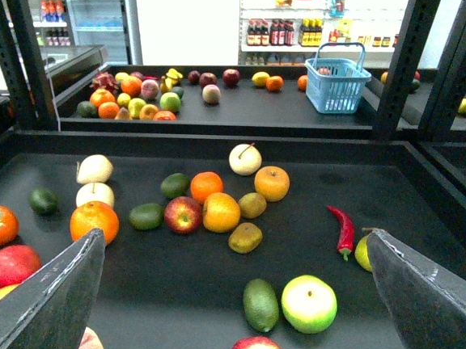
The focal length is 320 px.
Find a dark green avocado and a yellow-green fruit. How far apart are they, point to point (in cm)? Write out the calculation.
Dark green avocado: at (261, 304), depth ≈ 50.9 cm
Yellow-green fruit: at (361, 252), depth ≈ 63.0 cm
Difference in the image plane ≈ 22.2 cm
Depth difference = 63.0 − 50.9 = 12.1 cm
Distance = √(difference in the image plane² + depth difference²) = √(22.2² + 12.1²) = 25.3 cm
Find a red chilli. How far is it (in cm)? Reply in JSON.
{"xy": [344, 229], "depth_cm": 70.4}
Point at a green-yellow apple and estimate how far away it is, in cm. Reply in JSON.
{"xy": [310, 302], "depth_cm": 49.7}
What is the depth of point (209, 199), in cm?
72.8
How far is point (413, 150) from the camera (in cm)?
94.5
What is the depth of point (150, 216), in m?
0.71
